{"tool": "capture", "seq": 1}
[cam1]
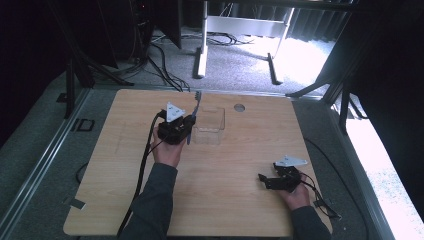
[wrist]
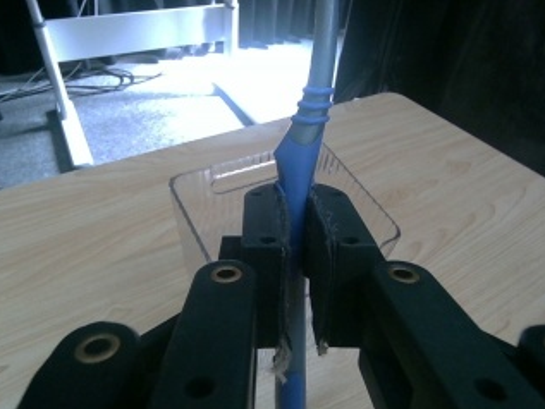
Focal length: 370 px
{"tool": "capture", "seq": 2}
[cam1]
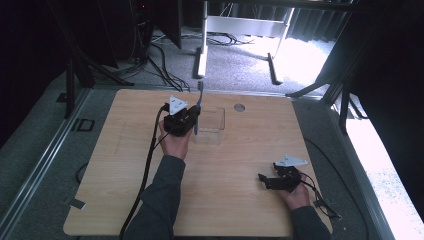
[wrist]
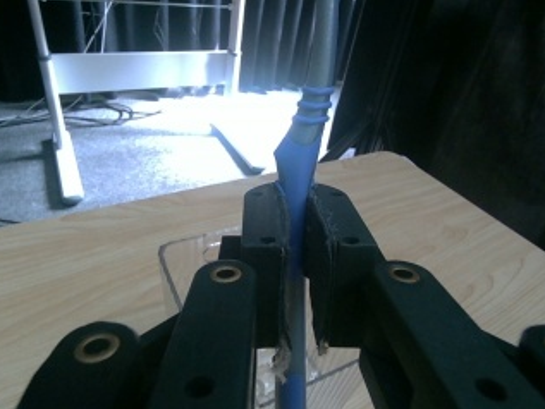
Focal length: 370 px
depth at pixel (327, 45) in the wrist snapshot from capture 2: 8.8 centimetres
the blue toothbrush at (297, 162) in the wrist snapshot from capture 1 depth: 9.5 centimetres
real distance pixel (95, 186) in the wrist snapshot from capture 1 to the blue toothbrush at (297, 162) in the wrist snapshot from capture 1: 34.0 centimetres
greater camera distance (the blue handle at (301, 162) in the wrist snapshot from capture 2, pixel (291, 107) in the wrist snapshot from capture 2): Pixel (291, 107) in the wrist snapshot from capture 2
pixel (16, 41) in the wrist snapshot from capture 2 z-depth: 171.7 centimetres
